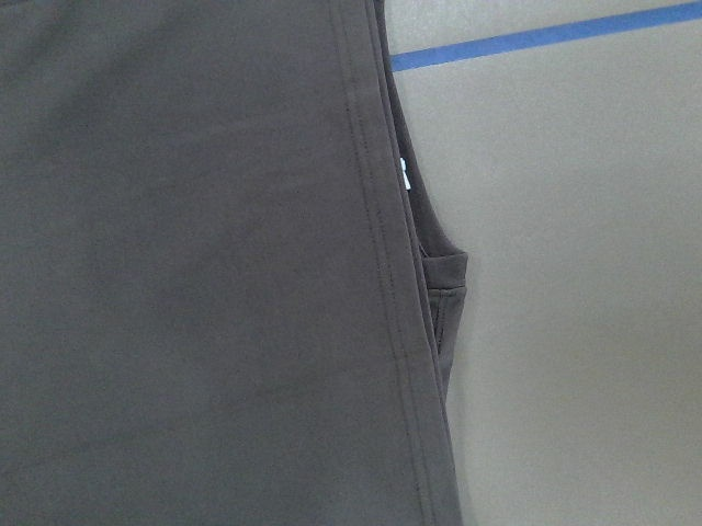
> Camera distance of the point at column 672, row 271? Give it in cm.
28.0 cm
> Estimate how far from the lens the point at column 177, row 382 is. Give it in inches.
11.4 in
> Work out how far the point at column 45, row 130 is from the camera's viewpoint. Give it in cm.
30.3 cm
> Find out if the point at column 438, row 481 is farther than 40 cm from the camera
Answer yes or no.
no
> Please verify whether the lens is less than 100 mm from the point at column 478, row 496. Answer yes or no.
no
